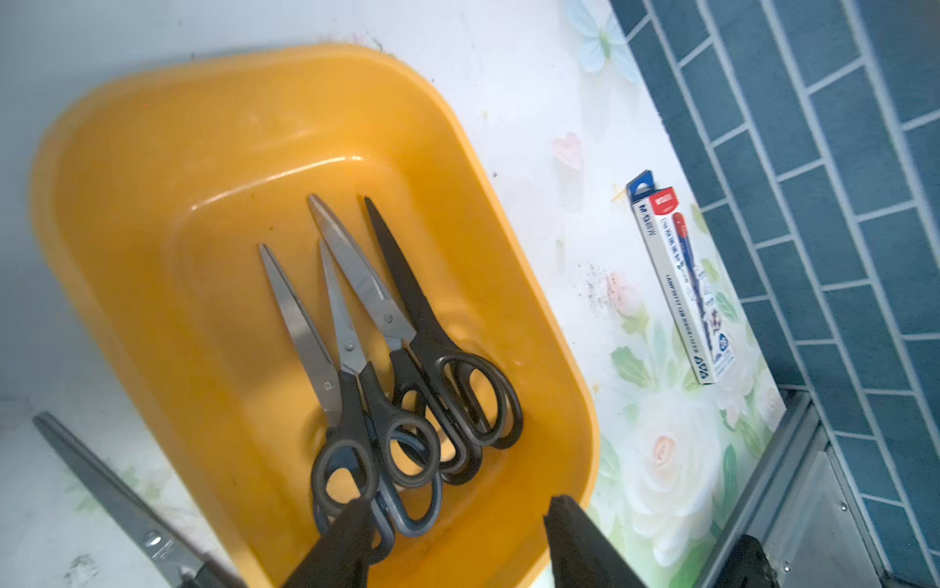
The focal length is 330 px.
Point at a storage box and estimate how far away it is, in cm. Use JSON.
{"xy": [661, 221], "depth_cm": 30.4}
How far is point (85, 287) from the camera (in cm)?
10.8
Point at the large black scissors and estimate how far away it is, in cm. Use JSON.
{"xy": [354, 450], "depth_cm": 16.0}
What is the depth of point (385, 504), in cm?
16.7
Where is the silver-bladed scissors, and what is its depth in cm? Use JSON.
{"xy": [187, 570], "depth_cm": 15.1}
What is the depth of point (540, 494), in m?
0.189
